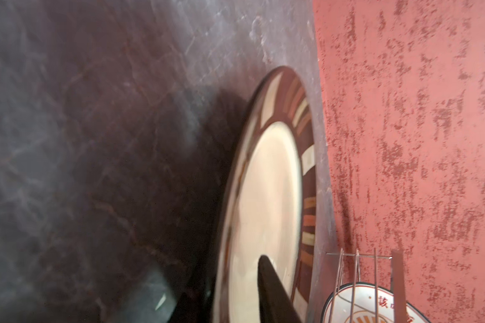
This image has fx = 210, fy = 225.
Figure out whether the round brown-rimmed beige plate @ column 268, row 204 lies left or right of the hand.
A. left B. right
B
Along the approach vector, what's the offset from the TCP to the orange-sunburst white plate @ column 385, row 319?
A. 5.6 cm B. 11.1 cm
B
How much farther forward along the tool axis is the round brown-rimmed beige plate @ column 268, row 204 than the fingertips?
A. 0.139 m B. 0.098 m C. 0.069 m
C
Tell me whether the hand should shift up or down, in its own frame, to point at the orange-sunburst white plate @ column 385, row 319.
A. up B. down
B
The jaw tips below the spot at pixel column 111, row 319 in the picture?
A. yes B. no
B
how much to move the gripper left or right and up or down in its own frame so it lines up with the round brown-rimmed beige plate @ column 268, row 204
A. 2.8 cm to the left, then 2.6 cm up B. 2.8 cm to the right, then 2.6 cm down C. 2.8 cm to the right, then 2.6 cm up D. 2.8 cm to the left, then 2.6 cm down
B
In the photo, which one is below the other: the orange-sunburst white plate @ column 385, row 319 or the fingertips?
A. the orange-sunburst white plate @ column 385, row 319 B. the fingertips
A
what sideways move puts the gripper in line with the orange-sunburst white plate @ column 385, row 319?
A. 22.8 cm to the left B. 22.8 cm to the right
B
